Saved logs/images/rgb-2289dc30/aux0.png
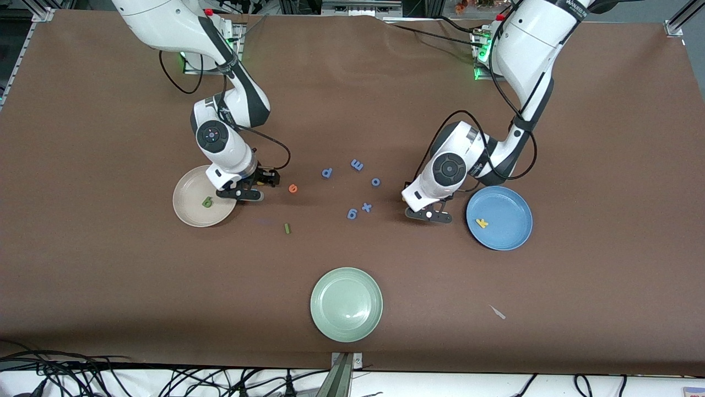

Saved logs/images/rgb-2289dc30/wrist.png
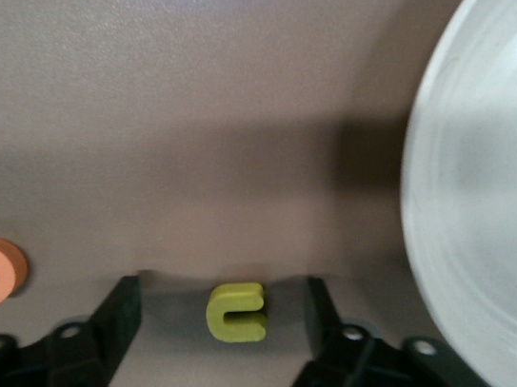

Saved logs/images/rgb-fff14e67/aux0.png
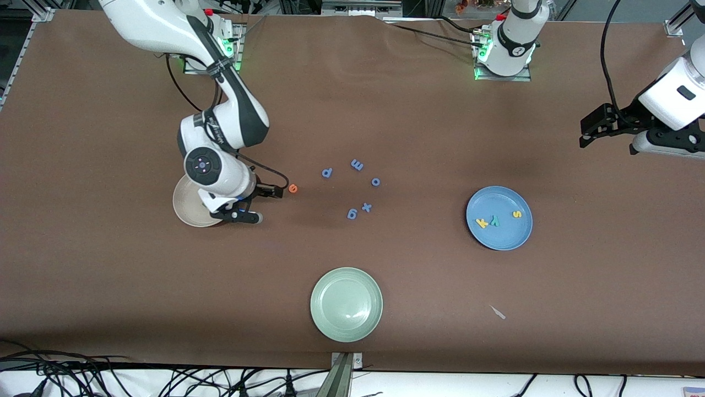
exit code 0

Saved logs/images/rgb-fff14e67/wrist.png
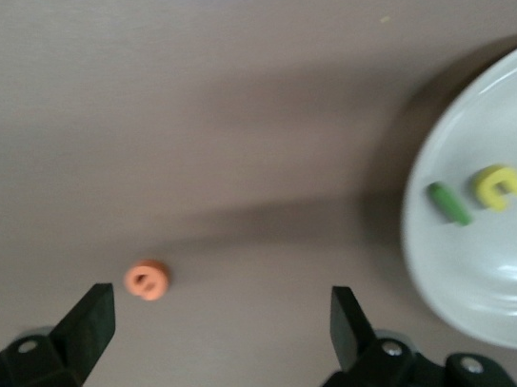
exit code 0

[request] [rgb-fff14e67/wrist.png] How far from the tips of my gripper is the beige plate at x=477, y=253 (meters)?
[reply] 0.169
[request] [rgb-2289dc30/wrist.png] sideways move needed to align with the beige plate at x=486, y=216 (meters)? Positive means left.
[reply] -0.100
